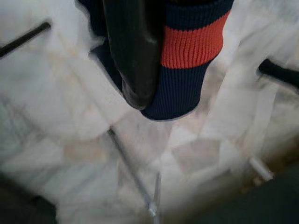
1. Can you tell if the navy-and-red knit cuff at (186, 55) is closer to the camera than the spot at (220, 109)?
Yes.
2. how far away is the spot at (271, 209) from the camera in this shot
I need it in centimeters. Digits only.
84
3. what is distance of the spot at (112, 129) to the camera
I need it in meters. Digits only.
0.82
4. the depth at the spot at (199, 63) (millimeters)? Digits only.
65
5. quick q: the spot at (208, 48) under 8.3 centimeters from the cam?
Yes.
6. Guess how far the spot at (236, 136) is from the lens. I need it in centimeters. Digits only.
103
